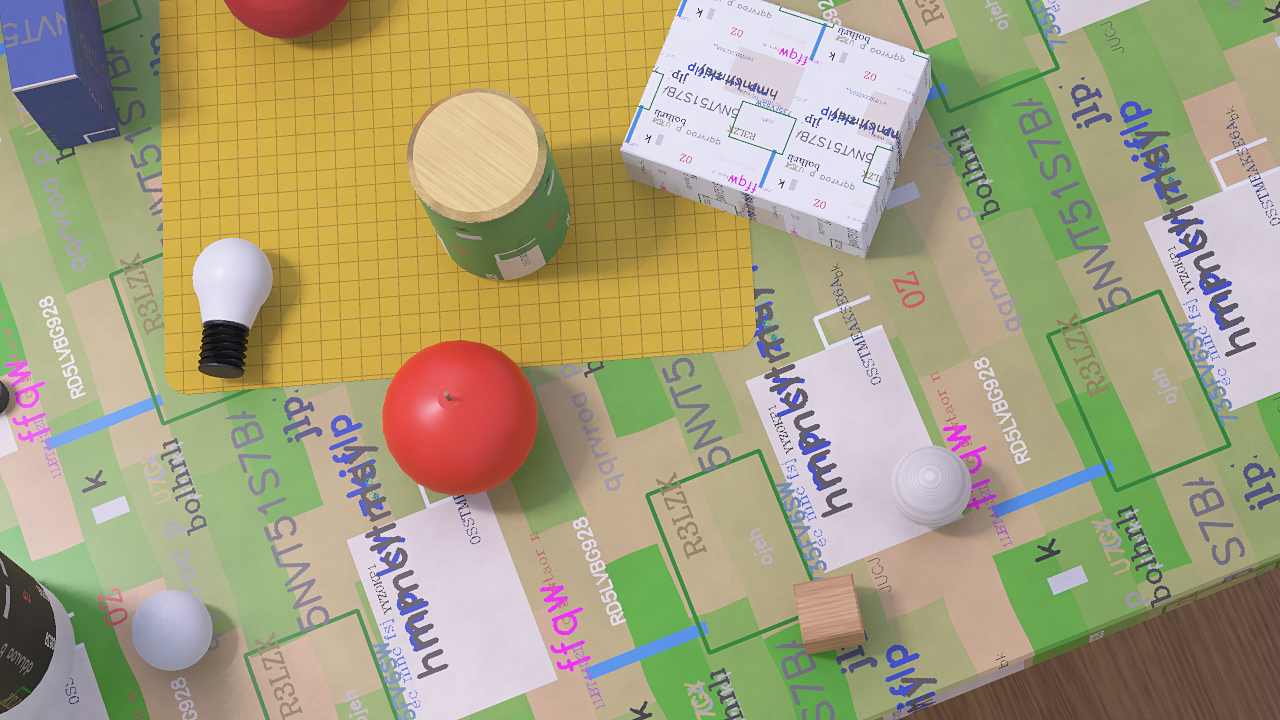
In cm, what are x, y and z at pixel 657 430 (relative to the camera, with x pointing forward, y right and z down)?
(186.3, 0.9, 3.8)

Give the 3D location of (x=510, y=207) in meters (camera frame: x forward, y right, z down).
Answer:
(1.792, -0.067, -0.079)

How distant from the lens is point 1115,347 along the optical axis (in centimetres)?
185.0

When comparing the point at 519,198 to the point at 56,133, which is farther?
the point at 56,133

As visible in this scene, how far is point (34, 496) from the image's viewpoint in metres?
1.89

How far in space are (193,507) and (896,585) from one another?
0.38m

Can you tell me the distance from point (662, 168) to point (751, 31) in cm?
8.9

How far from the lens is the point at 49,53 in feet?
6.09

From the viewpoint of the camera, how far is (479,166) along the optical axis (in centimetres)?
179.7

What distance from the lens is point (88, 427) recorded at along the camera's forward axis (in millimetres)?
1896

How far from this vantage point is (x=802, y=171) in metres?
1.84

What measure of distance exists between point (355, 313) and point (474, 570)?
0.528ft

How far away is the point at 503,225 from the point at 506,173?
0.03 m

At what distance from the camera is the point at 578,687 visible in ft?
6.00

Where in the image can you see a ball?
(930, 485)

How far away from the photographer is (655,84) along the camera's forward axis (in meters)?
1.87
